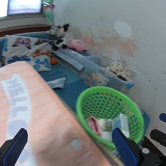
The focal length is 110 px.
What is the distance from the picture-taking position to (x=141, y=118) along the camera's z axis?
362mm

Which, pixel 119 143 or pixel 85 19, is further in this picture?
pixel 85 19

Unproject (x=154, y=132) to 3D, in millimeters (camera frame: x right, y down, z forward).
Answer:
(120, 74, 132)

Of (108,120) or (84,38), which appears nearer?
(108,120)

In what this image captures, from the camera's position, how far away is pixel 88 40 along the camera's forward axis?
3.962 feet

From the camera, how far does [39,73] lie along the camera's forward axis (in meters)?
1.023

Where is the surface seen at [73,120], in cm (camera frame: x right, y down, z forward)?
(-2.7, 10.6, 28.6)

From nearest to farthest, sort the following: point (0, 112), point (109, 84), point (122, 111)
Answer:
1. point (0, 112)
2. point (122, 111)
3. point (109, 84)

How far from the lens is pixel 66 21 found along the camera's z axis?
1.336 meters

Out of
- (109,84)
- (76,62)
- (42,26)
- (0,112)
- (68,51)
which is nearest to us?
(0,112)

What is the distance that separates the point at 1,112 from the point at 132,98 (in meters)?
1.044

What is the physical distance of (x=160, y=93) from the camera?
2.480ft

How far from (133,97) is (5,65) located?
1.354 m

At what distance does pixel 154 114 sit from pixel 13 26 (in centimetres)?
230.1

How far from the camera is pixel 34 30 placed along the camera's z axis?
135.4cm

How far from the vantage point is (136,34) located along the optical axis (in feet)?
2.605

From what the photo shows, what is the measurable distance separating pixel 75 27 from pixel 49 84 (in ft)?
2.814

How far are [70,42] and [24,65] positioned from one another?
84.0 cm

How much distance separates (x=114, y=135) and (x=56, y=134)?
185 mm

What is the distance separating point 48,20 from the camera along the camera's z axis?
160.3cm

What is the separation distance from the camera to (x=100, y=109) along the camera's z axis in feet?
1.675

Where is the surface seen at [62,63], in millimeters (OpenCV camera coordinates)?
(-247, -238, 1277)
